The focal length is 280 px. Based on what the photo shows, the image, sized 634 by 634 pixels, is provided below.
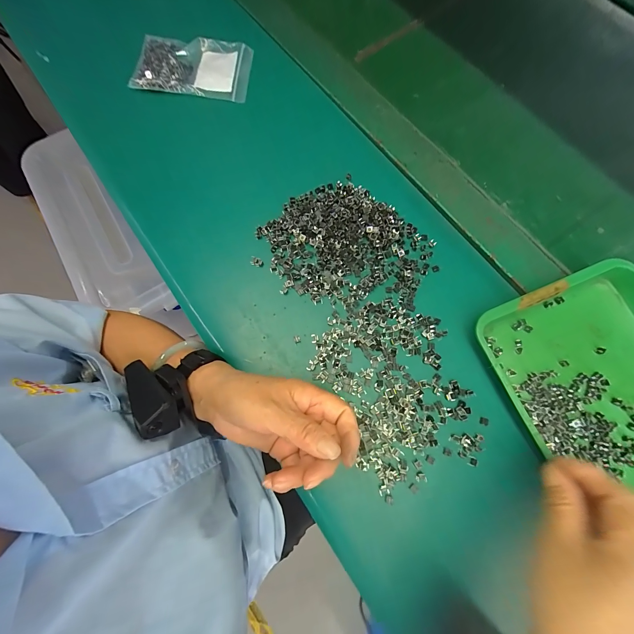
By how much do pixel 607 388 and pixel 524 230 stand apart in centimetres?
18.0

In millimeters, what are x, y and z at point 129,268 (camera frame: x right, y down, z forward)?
(-474, -122, 715)

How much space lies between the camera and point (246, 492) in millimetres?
359

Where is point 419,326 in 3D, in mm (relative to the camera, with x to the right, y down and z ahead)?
(106, 10, 292)

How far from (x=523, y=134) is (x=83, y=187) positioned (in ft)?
3.35

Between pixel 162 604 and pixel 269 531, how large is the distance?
23.2 centimetres

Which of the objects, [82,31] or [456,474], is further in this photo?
[82,31]

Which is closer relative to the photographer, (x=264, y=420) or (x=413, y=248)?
(x=264, y=420)

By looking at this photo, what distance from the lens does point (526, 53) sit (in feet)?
1.31

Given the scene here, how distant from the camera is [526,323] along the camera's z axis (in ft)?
0.94

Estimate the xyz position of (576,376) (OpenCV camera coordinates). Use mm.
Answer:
(249, 57, 271)

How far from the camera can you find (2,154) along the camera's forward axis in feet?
3.29

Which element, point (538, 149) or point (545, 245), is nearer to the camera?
point (545, 245)

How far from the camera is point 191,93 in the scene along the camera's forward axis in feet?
1.24

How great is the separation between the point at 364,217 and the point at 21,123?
1388 millimetres

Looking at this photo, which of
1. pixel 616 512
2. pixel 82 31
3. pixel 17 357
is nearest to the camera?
pixel 616 512

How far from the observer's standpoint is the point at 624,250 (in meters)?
0.32

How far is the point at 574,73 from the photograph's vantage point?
0.41 metres

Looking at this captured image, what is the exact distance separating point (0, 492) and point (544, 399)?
38.4 centimetres

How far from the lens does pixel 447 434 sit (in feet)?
0.87

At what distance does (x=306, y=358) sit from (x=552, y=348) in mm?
244

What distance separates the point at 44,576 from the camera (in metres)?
0.14

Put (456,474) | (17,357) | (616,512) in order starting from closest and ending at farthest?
(616,512) → (17,357) → (456,474)
